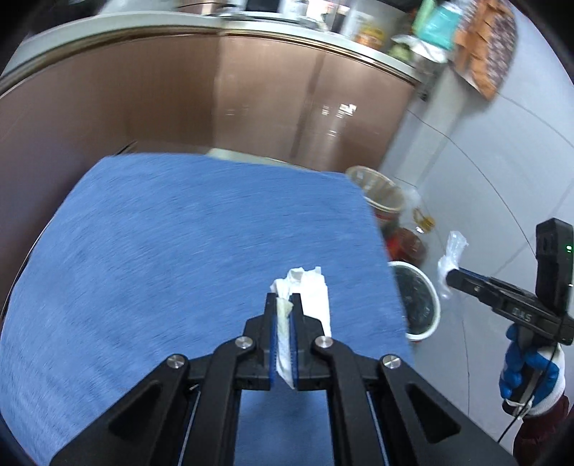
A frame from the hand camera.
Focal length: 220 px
Camera-to-pixel 128,272 range? A rough figure will do. Answer: 220 mm
Farther one, the blue cloth-covered table near 179,251 or pixel 271,302? (Use "unknown" if it's out of view.) Answer: the blue cloth-covered table near 179,251
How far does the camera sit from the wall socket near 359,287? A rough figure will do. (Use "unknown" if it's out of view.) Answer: unknown
